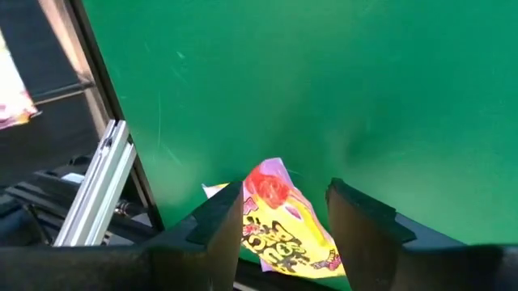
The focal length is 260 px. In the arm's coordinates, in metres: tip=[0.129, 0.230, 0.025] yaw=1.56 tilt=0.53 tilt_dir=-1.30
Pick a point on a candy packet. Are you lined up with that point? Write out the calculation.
Candy packet: at (284, 220)
Where the gripper would land: (308, 164)
Offset right in the image ≈ -0.004 m
Offset up in the image ≈ -0.023 m
Image right, in the arm's axes = (cos(yaw), sin(yaw)) = (cos(1.56), sin(1.56)) = (0.011, 1.000)
Image up, in the arm's axes = (-sin(yaw), cos(yaw)) = (-1.000, 0.011)
Move = offset right · image right + offset up · image up = -0.004 · (0.011, 1.000) + (-0.023) · (-1.000, 0.011) = (0.023, -0.004) m
Goal = tip + move = (0.129, 0.230) + (0.023, -0.004) = (0.152, 0.226) m
Distance to move = √(0.023² + (-0.004)²) = 0.023 m
Lined up (within 0.02 m)? 0.023 ≥ 0.02, so no
